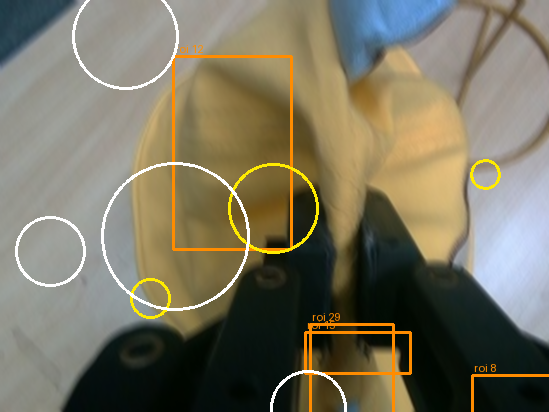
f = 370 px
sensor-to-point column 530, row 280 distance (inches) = 10.6
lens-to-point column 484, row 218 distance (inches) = 11.1
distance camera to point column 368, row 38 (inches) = 3.4
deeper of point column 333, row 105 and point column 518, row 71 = point column 518, row 71
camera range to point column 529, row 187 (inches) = 11.1
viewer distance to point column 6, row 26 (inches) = 43.6
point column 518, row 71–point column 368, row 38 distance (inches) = 11.8
